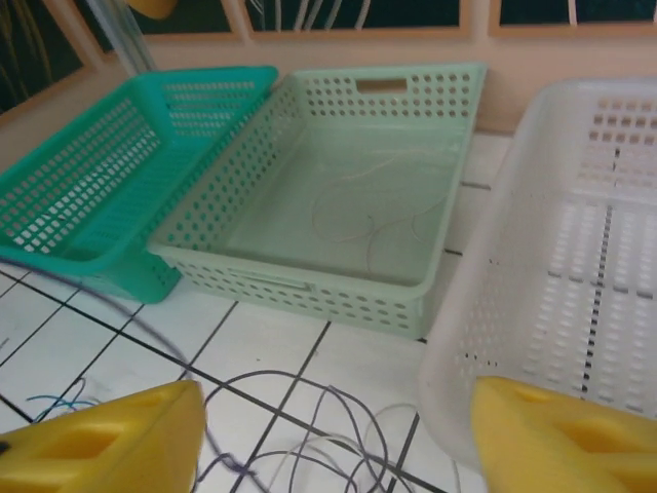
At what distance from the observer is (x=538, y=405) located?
2.93 inches

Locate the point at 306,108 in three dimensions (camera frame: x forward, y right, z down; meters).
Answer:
(0.575, -0.031, -0.202)

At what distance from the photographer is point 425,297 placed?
285 mm

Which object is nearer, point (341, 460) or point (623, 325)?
point (341, 460)

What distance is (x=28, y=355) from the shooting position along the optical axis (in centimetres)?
41.1

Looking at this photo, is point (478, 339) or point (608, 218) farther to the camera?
point (608, 218)

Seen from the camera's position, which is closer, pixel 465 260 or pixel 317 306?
pixel 465 260

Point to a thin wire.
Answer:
[386,221]

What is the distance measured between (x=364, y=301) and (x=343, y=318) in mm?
47

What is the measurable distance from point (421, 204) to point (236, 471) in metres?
0.305

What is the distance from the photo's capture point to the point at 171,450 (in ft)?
0.257

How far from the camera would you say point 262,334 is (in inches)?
14.57

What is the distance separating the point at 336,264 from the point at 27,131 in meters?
0.572

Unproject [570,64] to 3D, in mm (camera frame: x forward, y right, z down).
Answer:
(437, 264, -203)

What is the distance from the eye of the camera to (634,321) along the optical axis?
30.4cm

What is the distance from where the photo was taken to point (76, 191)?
530 millimetres

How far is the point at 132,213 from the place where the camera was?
0.536m

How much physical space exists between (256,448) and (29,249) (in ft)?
1.271
